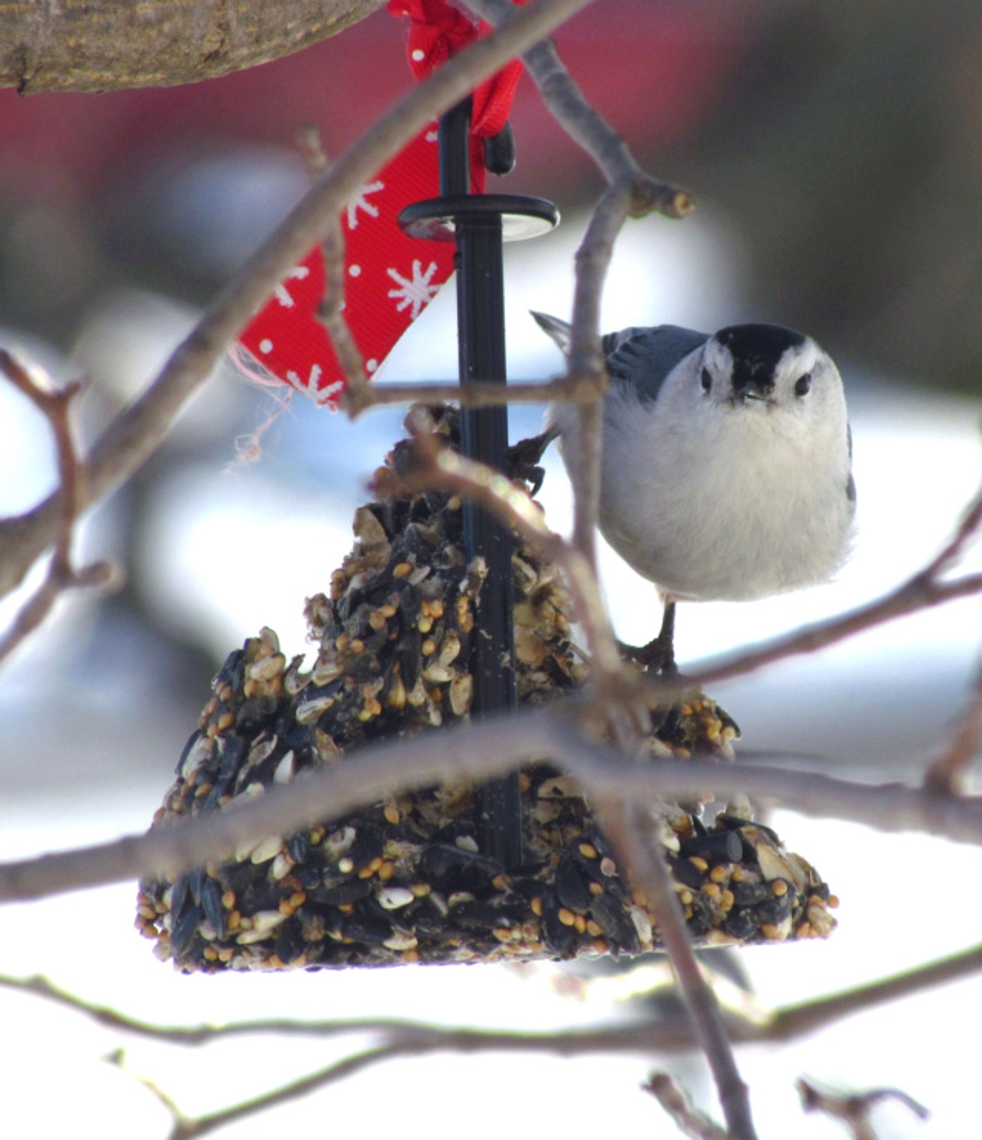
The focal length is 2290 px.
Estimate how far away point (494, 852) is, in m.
0.49
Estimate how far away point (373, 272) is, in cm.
53.1
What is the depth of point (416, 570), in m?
0.51
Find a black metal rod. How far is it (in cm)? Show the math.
Location: (496, 456)
Edges: (465, 106), (508, 861)
Size in pixels = √((508 − 465)² + (861 − 106)²) = 756 px
Physical size ≈ 16.5 cm
Depth = focal length × physical size ÷ size in pixels = 2290 × 16.5 ÷ 756 = 50.0 cm
